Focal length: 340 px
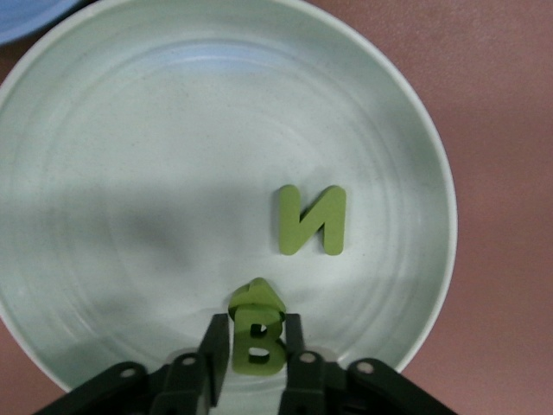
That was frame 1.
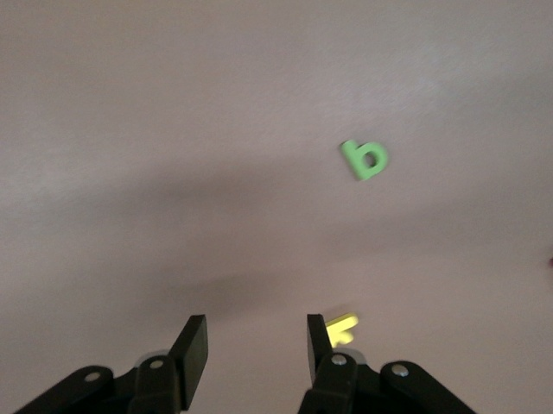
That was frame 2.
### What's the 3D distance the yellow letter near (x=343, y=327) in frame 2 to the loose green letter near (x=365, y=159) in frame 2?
approx. 13.4 centimetres

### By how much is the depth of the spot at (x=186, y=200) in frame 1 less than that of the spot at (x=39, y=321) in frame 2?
11.7 centimetres

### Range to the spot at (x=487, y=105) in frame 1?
approx. 14.7 centimetres

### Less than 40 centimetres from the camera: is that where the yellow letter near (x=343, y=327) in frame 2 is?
yes

